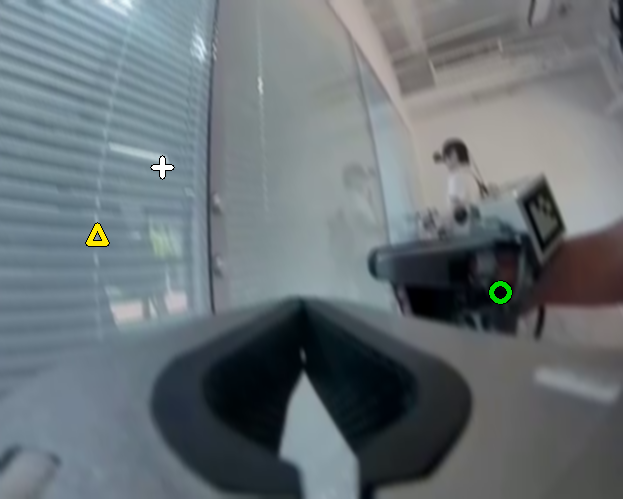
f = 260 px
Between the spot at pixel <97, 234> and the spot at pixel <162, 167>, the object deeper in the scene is the spot at pixel <162, 167>.
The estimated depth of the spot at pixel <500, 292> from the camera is 20.8 centimeters.
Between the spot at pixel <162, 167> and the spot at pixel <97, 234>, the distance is 13.0 centimeters.
